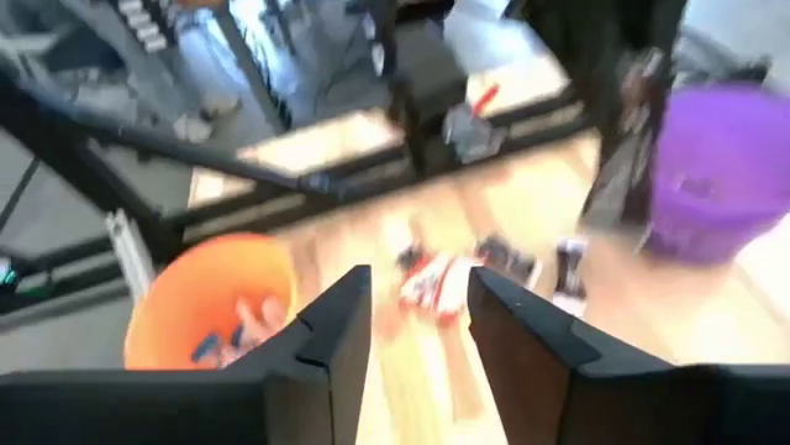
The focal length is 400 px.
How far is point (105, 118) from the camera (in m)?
0.376
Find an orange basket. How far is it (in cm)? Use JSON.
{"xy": [235, 267], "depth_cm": 39.4}
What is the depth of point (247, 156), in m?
0.635
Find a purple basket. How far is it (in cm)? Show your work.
Pixel: (722, 158)
Edge pixels: (719, 85), (719, 262)
Size in pixels = 262 - 85 = 177 px
Physical size ≈ 16.4 cm
Depth = focal length × physical size / size in pixels = 400 × 16.4 / 177 = 37.1 cm
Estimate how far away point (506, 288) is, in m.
0.089
